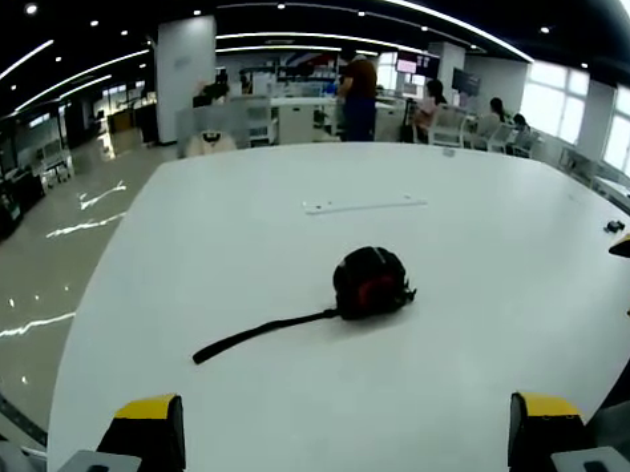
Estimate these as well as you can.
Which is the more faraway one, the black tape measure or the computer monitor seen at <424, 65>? The computer monitor.
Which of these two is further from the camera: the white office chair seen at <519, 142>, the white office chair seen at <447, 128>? The white office chair seen at <519, 142>.
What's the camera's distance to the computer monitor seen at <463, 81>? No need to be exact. 3363 millimetres.
